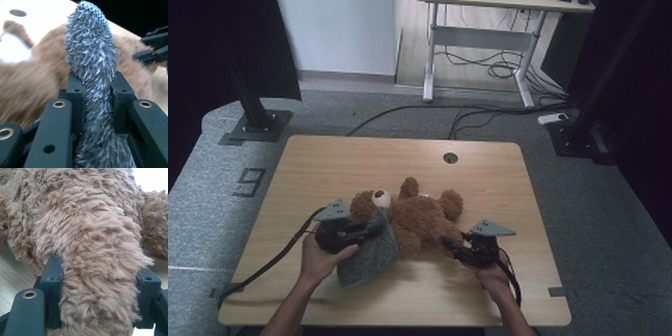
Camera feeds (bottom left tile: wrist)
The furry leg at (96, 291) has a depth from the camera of 7.1 cm.
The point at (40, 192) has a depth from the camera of 9.9 cm.
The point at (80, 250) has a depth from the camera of 8.0 cm.
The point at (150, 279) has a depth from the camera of 7.5 cm.
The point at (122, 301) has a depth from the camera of 7.2 cm.
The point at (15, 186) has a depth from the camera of 10.5 cm.
